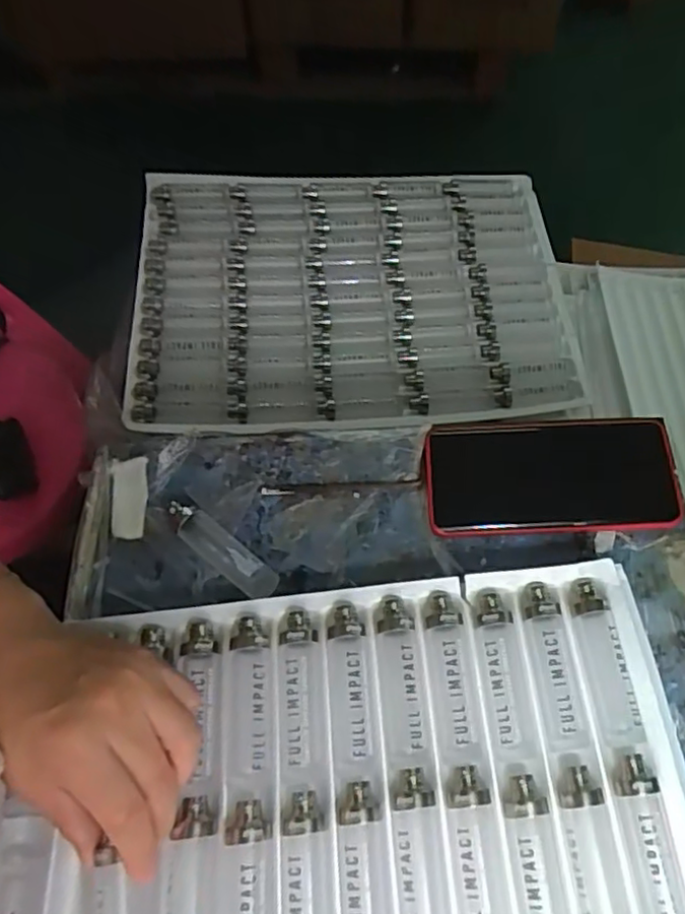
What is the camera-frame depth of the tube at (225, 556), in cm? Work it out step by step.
Opposite edges: (171, 506), (272, 594)
True span across the view ≈ 8.2 cm
Span in pixels = sqrt((272 - 171)^2 + (594 - 506)^2) = 134 px
Focal length ≈ 650 px
Depth = focal length * true span / span in pixels = 650 * 8.2 / 134 = 39.8 cm
